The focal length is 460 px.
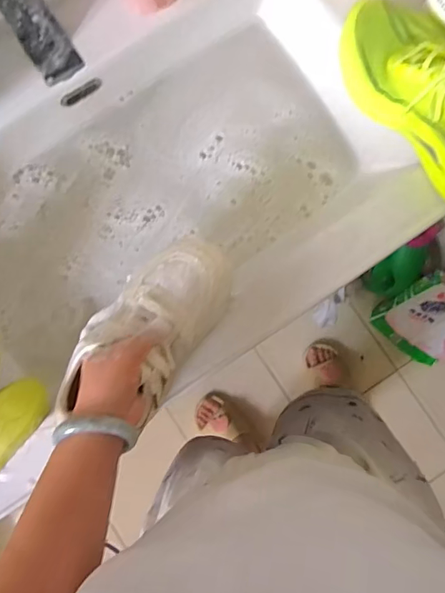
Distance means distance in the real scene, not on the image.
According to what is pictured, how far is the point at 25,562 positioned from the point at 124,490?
3.163 feet

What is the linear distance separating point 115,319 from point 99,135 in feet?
0.98

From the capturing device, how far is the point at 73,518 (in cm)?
36.2

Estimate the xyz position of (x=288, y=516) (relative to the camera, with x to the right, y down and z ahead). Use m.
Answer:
(0.045, 0.151, 0.317)

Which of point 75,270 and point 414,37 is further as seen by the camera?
point 75,270

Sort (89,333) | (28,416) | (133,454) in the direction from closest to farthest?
(89,333), (28,416), (133,454)

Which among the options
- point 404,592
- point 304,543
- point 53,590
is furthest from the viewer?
point 53,590

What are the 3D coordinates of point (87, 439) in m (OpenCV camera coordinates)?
(-0.111, 0.118, 0.387)

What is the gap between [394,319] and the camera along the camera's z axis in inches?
46.92

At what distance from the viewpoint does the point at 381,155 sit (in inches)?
23.93

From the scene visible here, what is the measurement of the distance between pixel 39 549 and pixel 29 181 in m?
0.46

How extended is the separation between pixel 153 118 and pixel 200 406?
0.86 meters

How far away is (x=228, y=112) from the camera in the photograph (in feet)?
2.06

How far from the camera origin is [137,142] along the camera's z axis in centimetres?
63.2

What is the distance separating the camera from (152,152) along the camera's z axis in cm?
63.1

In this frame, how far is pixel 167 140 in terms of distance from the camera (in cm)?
63.1

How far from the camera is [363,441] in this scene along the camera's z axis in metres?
0.59

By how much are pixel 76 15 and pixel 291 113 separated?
12.26 inches

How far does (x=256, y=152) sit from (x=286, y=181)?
0.188 ft

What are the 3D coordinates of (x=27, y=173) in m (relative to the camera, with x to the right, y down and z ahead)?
(-0.261, -0.166, 0.631)

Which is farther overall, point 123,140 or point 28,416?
point 123,140

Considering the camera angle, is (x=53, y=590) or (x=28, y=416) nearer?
(x=53, y=590)

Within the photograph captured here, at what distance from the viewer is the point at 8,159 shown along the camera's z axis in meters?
0.62
